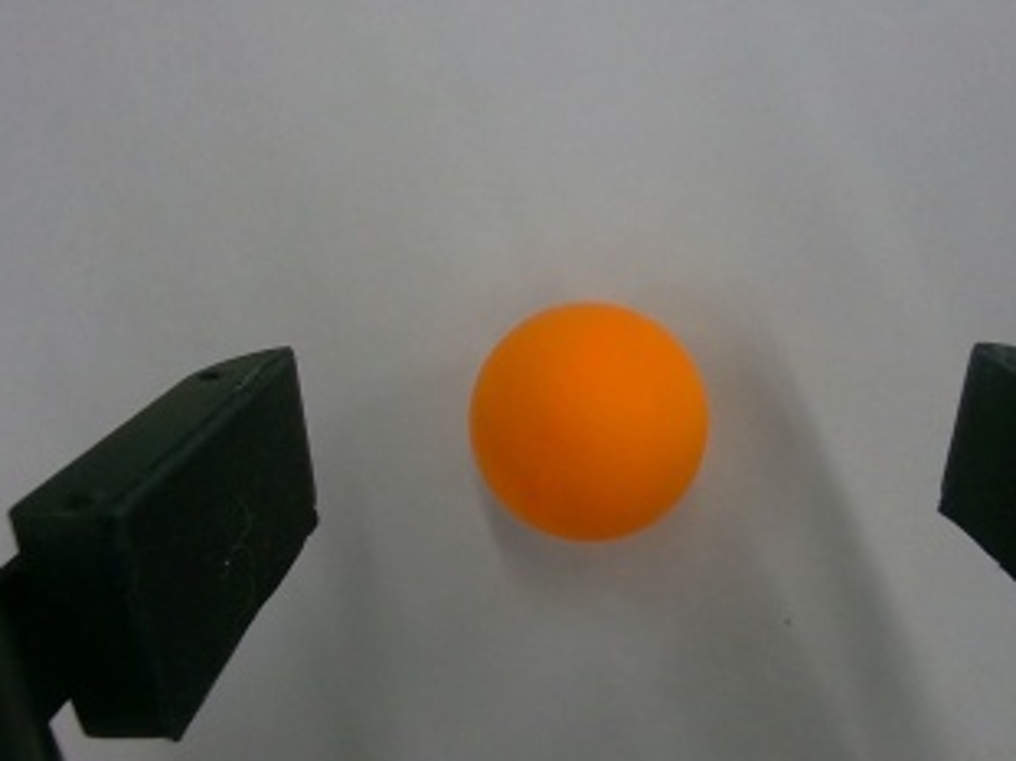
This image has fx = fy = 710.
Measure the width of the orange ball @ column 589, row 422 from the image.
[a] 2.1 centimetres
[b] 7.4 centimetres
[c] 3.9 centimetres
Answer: [c] 3.9 centimetres
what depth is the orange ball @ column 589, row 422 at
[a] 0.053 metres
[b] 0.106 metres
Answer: [b] 0.106 metres
